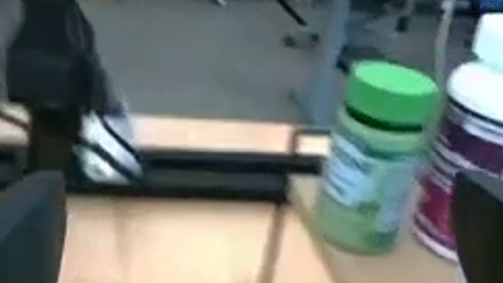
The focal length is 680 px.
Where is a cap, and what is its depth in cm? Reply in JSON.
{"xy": [389, 90], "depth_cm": 33.8}
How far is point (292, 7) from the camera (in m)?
4.389
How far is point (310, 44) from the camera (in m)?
3.805
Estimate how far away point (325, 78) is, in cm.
291.6
